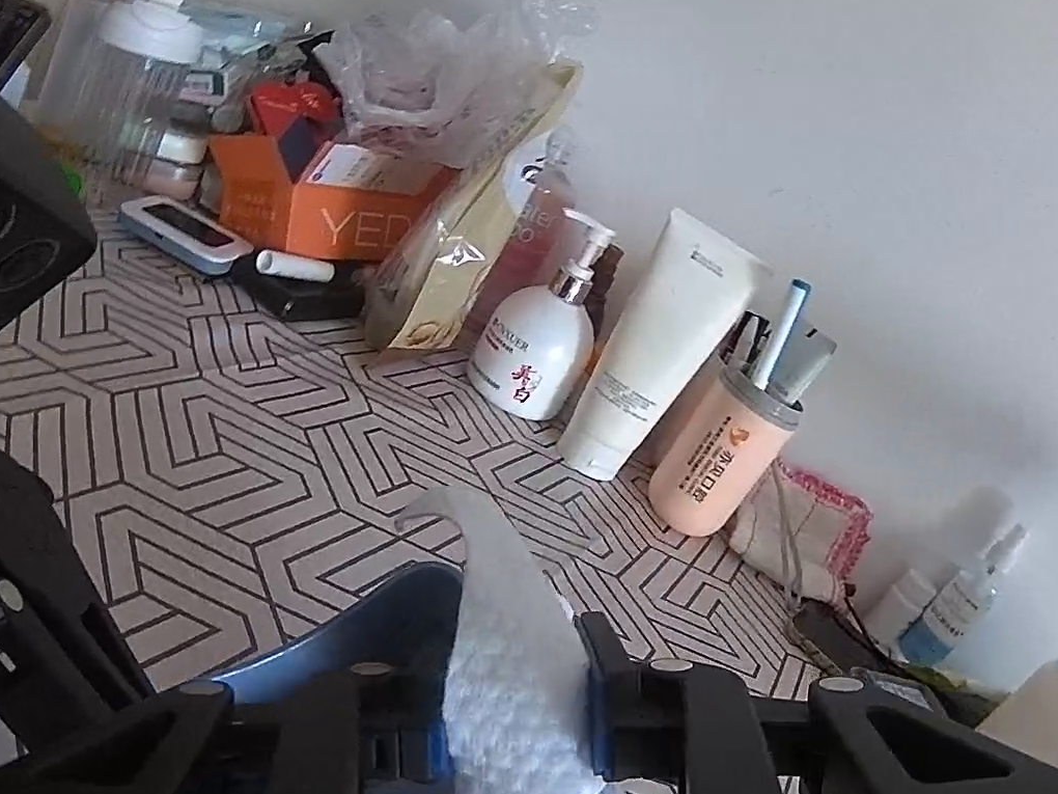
If a pan meant to centre the orange box located at (357, 199) went the right way but far too far, which edge of the view would the orange box located at (357, 199) drift toward, right or left?
=> right
For someone behind the camera facing the same way, is the orange box located at (357, 199) on their right-hand side?
=> no
